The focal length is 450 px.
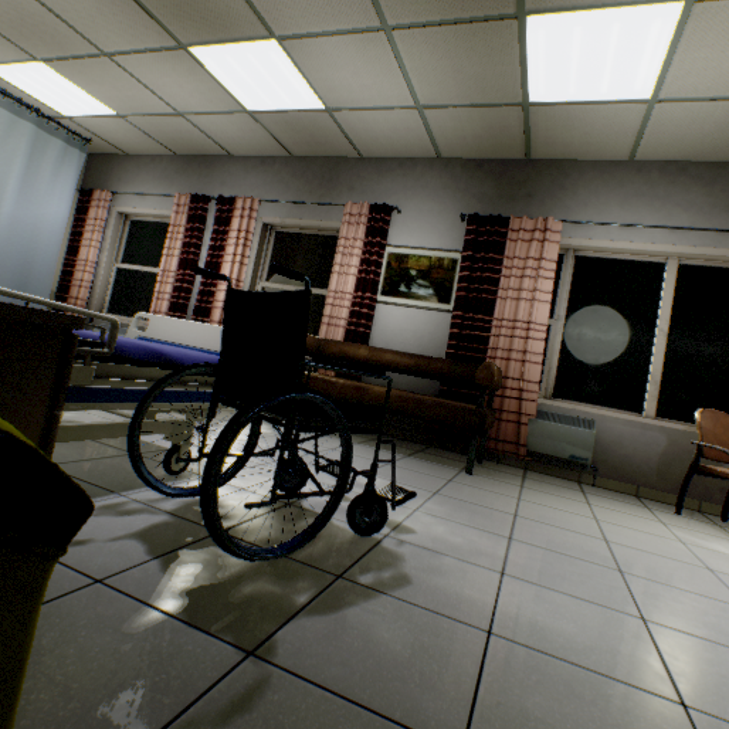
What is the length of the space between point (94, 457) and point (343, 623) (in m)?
1.73

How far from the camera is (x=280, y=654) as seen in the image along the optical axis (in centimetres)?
112

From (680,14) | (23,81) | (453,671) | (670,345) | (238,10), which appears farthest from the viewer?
(23,81)

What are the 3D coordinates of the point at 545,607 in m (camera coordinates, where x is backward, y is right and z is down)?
(-1.61, 0.64, 0.85)

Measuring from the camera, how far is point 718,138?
383 cm

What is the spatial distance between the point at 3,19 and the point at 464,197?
4.81 m

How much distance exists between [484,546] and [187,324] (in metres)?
2.12

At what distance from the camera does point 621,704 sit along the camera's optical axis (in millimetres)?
1157

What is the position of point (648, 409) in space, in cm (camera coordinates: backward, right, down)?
(-438, 279, 43)

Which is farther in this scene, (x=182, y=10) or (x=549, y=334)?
(x=549, y=334)

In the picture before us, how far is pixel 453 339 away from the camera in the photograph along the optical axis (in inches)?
190

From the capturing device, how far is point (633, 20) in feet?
9.30

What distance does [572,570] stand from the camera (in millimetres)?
2017

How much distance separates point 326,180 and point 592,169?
3.11m

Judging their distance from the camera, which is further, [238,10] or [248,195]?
[248,195]

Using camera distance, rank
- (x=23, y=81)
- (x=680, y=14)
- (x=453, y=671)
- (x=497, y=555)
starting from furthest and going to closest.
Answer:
(x=23, y=81)
(x=680, y=14)
(x=497, y=555)
(x=453, y=671)

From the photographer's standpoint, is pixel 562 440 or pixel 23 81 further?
pixel 23 81

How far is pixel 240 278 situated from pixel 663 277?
16.0 feet

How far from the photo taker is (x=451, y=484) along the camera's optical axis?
331 cm

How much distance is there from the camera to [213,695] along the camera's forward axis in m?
0.96

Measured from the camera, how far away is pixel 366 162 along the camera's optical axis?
18.2 feet

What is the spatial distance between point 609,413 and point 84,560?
4.30 m

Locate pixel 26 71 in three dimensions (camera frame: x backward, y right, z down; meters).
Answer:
(-5.12, -3.83, -3.34)
